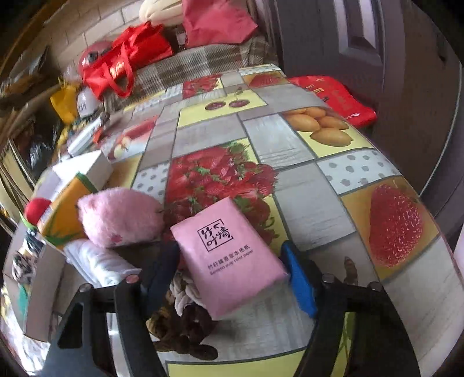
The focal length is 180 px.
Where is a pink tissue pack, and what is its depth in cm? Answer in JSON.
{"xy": [231, 265], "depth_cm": 9.9}
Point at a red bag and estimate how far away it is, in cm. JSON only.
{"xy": [331, 90], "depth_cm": 47.5}
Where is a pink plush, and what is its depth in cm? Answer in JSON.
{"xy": [118, 216], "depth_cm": 10.4}
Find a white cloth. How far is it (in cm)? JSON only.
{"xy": [100, 266], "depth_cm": 9.5}
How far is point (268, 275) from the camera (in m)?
0.093
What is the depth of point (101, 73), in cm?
46.1
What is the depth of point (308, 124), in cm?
21.6
